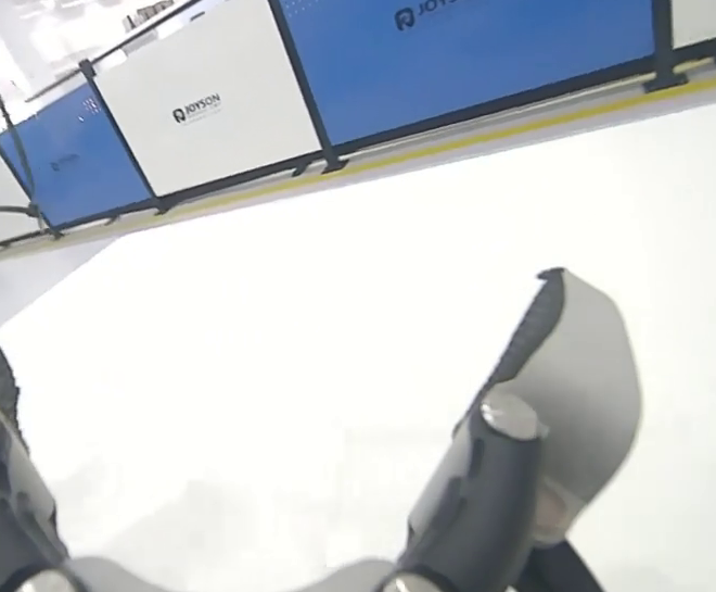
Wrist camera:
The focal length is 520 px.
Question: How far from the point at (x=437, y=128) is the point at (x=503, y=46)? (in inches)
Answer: 16.6in

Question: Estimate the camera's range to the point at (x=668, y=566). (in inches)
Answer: 7.7in

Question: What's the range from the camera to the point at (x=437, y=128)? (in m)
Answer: 2.452m

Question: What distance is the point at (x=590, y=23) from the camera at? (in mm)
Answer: 2088mm

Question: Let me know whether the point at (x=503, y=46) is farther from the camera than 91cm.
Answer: yes

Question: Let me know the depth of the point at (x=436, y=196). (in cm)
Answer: 50.6cm

